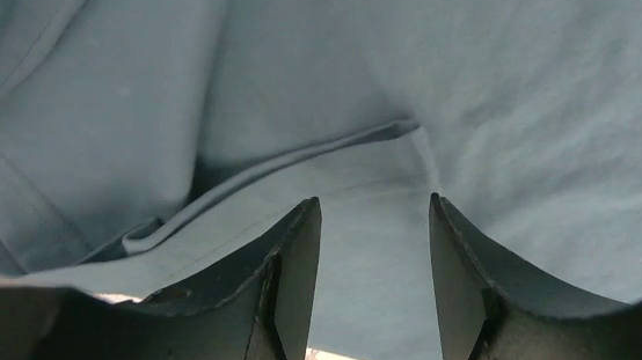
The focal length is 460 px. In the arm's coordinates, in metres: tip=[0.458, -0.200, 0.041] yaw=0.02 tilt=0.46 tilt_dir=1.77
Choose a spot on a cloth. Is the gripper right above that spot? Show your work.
Cloth: pixel (516, 36)
Where the gripper would land: (378, 172)
Error right in the image ≈ 0.045 m
Error up in the image ≈ 0.051 m
Image right, in the arm's axes = (cos(yaw), sin(yaw)) = (cos(0.02), sin(0.02)) = (1.000, 0.020)
Image up, in the arm's axes = (-sin(yaw), cos(yaw)) = (-0.020, 1.000)
Move = error right * image right + error up * image up = 0.045 * (1.000, 0.020) + 0.051 * (-0.020, 1.000) = (0.044, 0.052) m
Target = tip + move = (0.458, -0.200) + (0.044, 0.052) = (0.502, -0.148) m
Distance to move = sqrt(0.044^2 + 0.052^2) = 0.068 m
Lined up (within 0.02 m)? 0.068 >= 0.02, so no
